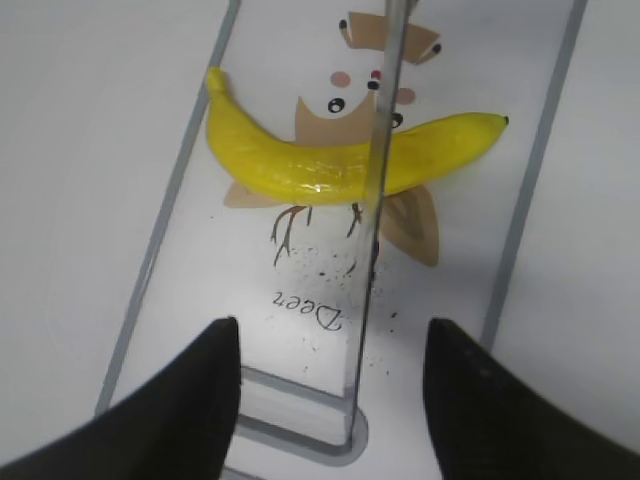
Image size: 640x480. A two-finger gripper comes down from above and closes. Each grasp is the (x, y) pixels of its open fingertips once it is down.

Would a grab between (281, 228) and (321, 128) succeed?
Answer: Yes

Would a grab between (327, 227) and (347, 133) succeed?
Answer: Yes

